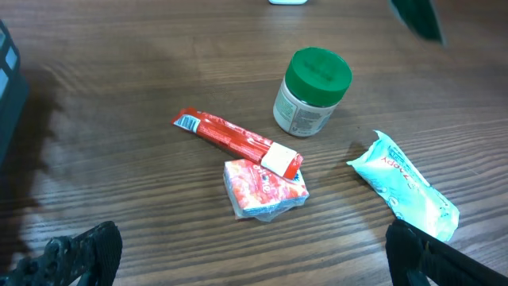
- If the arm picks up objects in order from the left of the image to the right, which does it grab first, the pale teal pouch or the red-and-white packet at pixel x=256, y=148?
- The red-and-white packet.
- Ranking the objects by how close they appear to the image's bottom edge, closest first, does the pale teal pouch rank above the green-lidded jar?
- Yes.
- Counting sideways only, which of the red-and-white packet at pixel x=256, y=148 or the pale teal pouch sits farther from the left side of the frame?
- The pale teal pouch.
